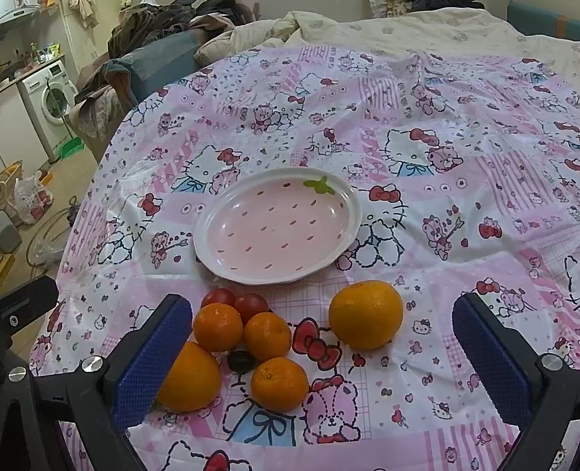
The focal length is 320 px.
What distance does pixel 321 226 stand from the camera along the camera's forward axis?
1.226ft

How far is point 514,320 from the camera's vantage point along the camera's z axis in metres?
0.218

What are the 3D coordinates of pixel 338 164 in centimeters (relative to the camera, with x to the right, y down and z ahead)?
(7.0, -10.4, 45.0)

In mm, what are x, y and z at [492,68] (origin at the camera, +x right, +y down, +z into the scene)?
(535, -440, 632)

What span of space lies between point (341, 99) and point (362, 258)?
382mm

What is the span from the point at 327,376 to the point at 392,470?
0.095 meters

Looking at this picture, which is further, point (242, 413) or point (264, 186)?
point (264, 186)

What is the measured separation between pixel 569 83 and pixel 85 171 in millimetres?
2484

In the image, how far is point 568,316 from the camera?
197 mm

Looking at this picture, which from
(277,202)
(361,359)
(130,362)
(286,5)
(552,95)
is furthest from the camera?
(286,5)

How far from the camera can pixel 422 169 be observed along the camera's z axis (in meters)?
0.403

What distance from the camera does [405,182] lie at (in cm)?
38.6

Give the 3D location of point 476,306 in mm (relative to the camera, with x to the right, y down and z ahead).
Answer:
(61, 25, 91)

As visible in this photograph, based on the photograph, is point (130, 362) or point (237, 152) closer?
point (130, 362)

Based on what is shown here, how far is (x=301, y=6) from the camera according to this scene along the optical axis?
1340 mm

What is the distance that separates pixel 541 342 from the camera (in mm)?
193

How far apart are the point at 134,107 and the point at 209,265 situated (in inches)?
17.33

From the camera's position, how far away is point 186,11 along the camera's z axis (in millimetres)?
827

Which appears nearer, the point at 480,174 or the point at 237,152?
the point at 480,174

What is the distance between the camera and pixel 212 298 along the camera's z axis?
29.8 cm

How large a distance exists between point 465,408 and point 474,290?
12.0cm

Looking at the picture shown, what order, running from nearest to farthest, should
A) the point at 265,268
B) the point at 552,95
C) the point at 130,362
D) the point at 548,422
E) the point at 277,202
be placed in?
the point at 548,422
the point at 130,362
the point at 265,268
the point at 277,202
the point at 552,95

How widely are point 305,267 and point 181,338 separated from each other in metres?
0.228
